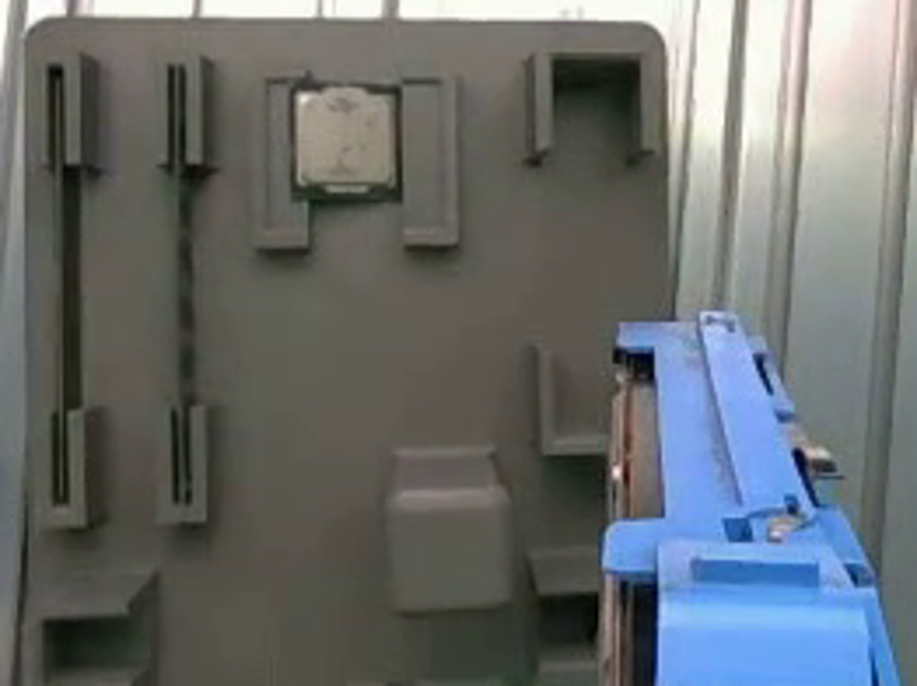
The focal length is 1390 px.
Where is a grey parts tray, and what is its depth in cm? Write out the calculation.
Position in the image: (341, 257)
Endpoints: (344, 22), (344, 680)
Size in the image = 680 - 22 = 658 px
Physical size: about 21.5 cm
Distance from the camera = focal length * physical size / size in the image = 1390 * 21.5 / 658 = 45.4 cm
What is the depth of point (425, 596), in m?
0.318
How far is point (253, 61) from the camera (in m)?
0.445
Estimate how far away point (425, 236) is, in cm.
44.5
